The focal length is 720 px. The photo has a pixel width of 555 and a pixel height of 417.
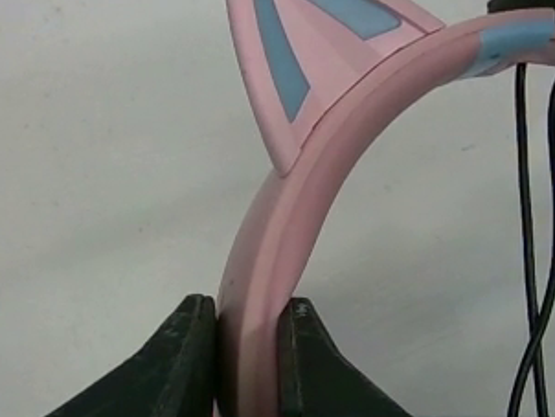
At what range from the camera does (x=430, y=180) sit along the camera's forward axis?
409mm

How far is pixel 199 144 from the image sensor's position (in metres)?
0.386

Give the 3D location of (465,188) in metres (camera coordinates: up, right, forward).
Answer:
(0.011, 0.108, 0.413)

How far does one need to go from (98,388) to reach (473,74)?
0.111m

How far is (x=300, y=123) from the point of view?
0.140 metres

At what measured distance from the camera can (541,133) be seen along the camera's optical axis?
0.444 metres

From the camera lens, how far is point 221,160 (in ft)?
1.261

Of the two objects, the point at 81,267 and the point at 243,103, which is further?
the point at 243,103

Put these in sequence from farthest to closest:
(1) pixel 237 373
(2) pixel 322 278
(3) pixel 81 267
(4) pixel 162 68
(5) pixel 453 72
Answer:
(4) pixel 162 68
(2) pixel 322 278
(3) pixel 81 267
(5) pixel 453 72
(1) pixel 237 373

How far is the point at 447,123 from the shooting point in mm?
431

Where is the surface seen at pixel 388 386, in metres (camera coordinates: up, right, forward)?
(-0.087, 0.054, 0.348)

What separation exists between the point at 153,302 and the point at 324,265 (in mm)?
89

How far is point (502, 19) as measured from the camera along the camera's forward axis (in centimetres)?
16.2

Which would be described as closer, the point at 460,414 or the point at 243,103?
the point at 460,414

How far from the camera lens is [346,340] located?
354 mm

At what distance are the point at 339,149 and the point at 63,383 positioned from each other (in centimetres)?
22.5

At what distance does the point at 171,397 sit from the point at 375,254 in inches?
11.67

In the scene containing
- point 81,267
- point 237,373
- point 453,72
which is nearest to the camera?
point 237,373

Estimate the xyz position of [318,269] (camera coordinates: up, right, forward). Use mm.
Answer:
(-31, 21, 368)

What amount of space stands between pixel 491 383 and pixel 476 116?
164 mm

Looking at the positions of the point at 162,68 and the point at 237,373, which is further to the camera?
the point at 162,68

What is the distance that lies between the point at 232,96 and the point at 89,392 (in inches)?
12.72

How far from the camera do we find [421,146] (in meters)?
0.419
